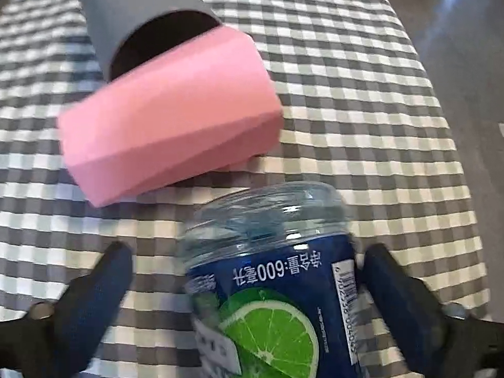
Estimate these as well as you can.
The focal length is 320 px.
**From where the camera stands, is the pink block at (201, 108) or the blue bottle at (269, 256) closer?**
the blue bottle

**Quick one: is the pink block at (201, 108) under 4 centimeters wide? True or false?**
false

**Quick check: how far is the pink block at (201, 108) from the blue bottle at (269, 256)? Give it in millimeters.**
~66 millimeters

